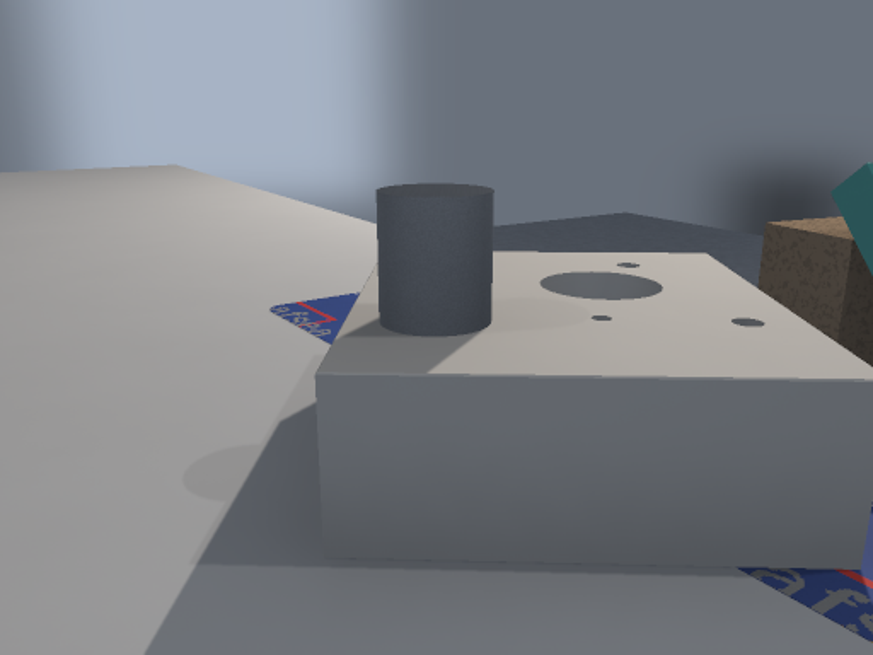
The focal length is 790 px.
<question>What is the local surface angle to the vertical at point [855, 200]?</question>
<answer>0 degrees</answer>
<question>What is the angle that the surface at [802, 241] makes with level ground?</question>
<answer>90 degrees</answer>
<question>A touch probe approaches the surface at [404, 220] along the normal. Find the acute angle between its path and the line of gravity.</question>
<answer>90 degrees</answer>
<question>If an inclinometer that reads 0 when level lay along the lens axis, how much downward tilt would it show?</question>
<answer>17 degrees</answer>
